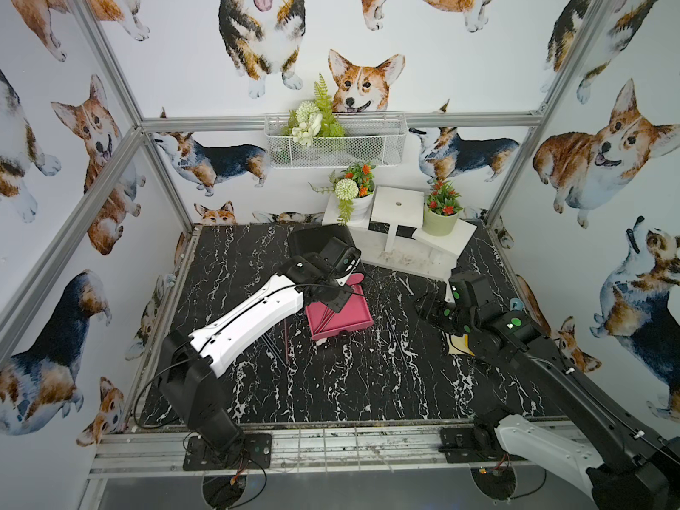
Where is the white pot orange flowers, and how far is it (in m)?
(353, 188), 0.882 m
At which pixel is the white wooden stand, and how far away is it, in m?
(394, 236), 1.076 m
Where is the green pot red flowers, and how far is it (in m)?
(442, 208), 0.911 m
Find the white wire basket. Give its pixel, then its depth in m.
(366, 134), 0.956 m
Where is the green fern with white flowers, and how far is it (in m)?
(314, 118), 0.797 m
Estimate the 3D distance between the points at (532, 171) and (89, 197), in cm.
125.6
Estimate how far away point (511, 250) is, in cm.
117.3
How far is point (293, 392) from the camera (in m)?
0.845
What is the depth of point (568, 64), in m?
0.835
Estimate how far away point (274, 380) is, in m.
0.866
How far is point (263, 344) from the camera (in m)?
0.927
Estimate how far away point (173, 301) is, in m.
1.049
